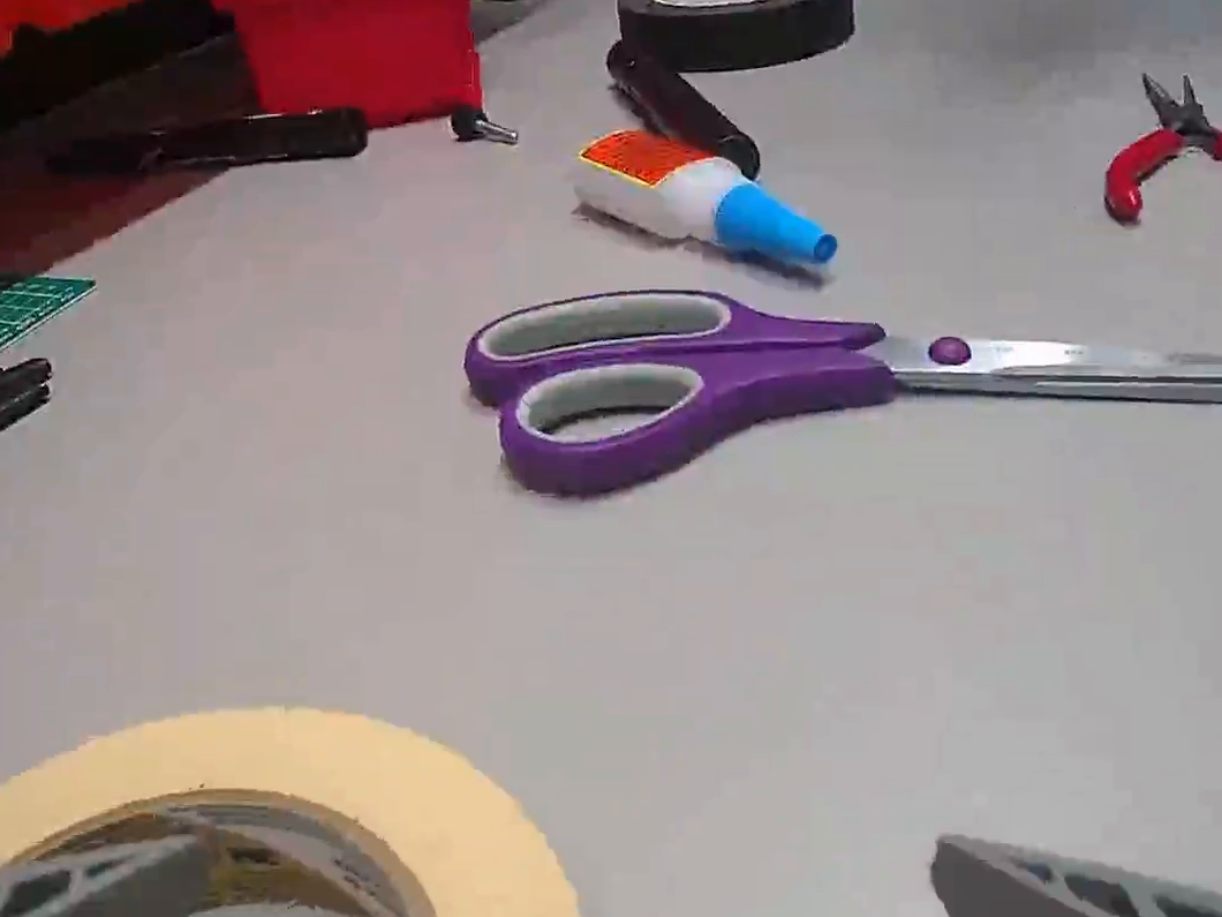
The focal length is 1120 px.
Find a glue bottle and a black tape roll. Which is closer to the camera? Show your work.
Glue bottle: pixel (642, 178), depth ≈ 34.4 cm
Black tape roll: pixel (734, 12), depth ≈ 47.4 cm
Depths: 34.4 < 47.4
Closer: glue bottle
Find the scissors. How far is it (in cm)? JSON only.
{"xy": [694, 361], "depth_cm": 26.5}
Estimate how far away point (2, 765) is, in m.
0.208
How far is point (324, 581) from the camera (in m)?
0.238
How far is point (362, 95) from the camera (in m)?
0.483
